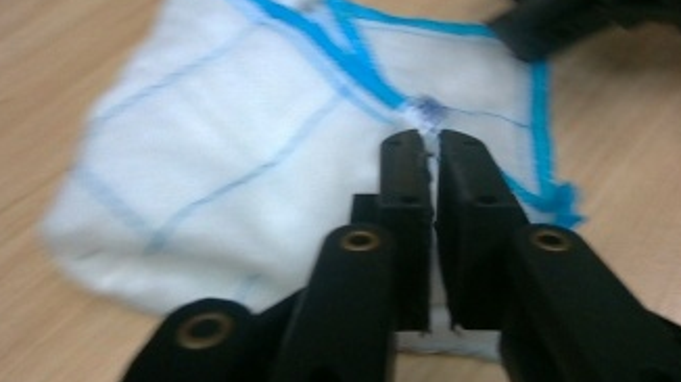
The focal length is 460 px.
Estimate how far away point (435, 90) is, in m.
0.177
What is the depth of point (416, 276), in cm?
8.1
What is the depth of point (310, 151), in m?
0.150
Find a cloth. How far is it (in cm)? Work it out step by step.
Location: (276, 76)
Opposite edges: (75, 163), (546, 67)
Apparent size = √((546 - 75)² + (163 - 67)²) = 481 px
Real size ≈ 16.8 cm
Depth = focal length × real size / apparent size = 460 × 16.8 / 481 = 16.1 cm
